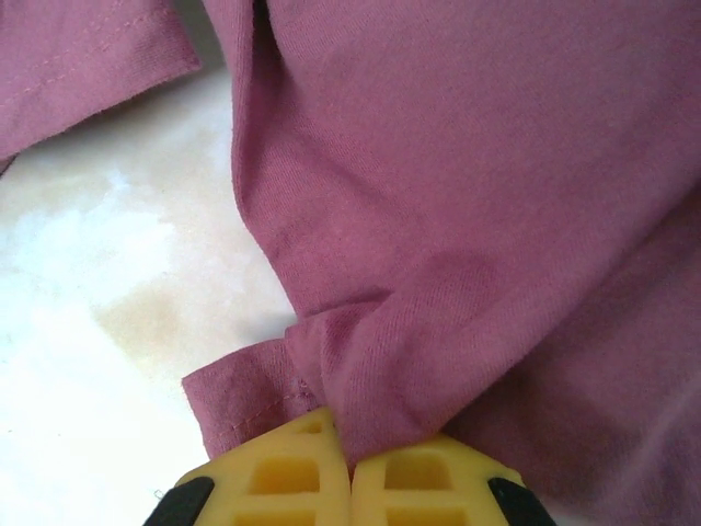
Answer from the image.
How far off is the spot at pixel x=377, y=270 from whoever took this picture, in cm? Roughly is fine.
I'd estimate 10 cm.

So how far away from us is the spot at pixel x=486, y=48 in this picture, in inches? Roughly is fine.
Depth: 4 in.

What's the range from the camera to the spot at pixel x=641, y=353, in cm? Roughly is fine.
Its depth is about 9 cm.

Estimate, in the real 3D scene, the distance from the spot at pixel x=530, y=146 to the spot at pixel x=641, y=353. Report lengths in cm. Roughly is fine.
Estimated: 5 cm.

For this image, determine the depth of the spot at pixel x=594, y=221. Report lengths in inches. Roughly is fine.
3 in.

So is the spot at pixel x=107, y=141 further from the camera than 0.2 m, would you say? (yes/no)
no

